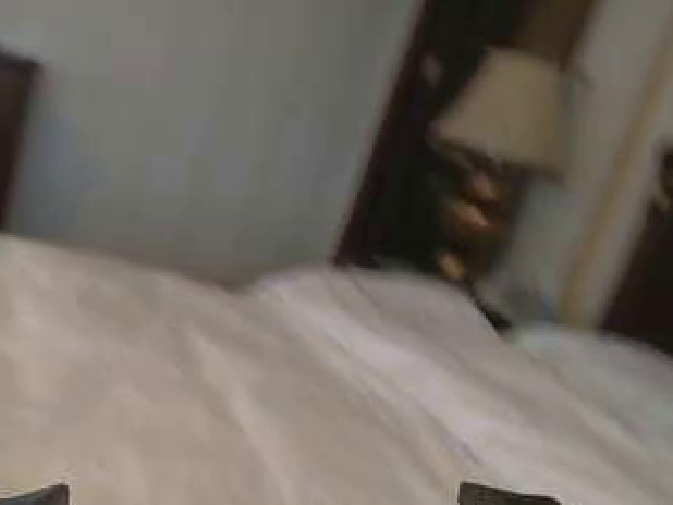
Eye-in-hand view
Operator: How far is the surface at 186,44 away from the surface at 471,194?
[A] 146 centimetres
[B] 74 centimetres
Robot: [A]
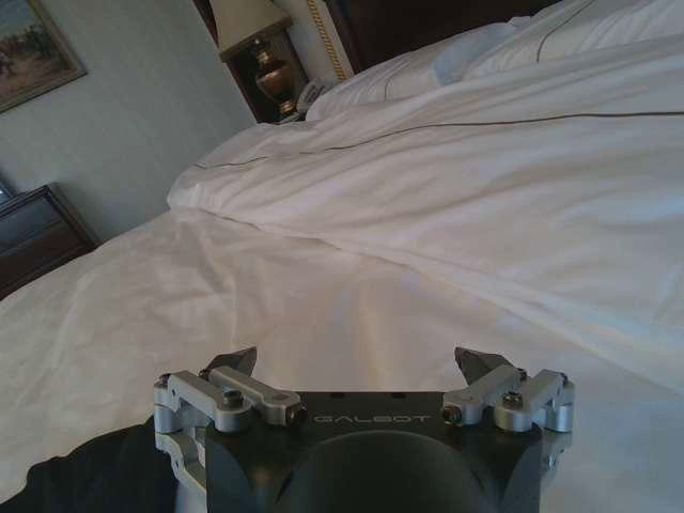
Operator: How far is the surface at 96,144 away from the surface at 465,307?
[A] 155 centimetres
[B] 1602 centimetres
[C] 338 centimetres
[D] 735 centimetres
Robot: [C]
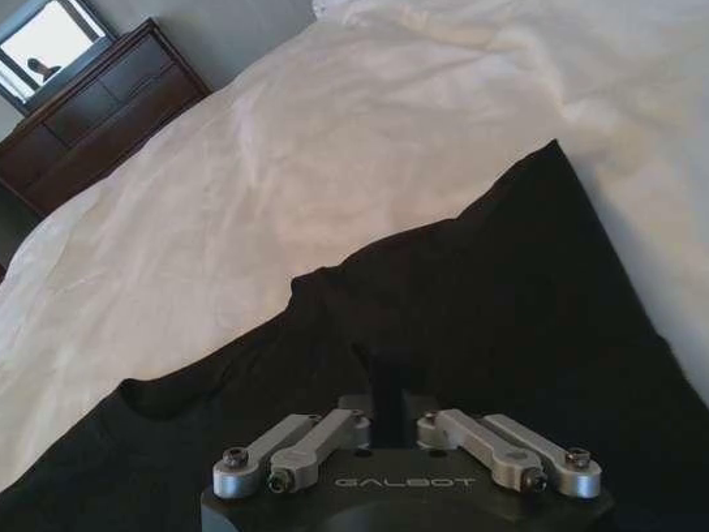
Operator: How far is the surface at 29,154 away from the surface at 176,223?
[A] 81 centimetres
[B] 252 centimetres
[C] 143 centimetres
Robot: [B]
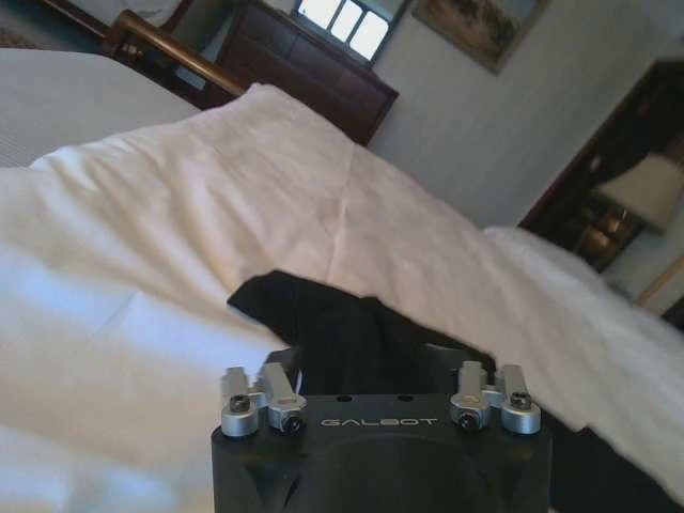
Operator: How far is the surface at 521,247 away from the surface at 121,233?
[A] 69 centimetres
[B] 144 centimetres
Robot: [B]
